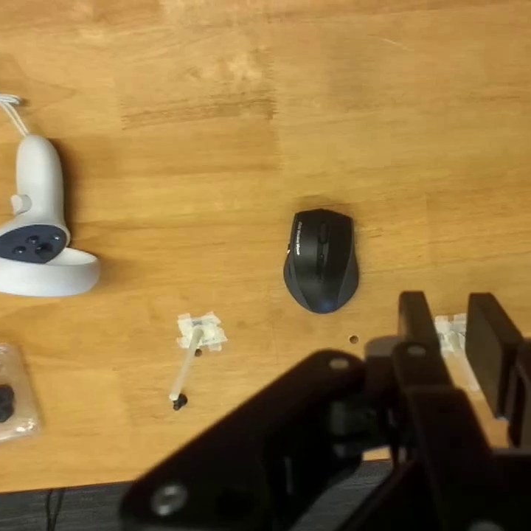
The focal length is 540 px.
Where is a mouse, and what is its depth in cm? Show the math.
Location: (321, 261)
Edge pixels: (321, 209), (321, 313)
Size in the image = 313 - 209 = 104 px
True size: about 10.1 cm
Distance = focal length * true size / size in the image = 540 * 10.1 / 104 = 52.4 cm
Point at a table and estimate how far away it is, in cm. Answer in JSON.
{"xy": [498, 133], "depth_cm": 48.3}
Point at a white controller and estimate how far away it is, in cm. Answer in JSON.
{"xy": [37, 214], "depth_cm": 45.7}
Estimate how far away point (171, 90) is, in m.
0.46
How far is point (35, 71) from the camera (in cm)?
45.4
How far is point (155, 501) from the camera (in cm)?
8.2
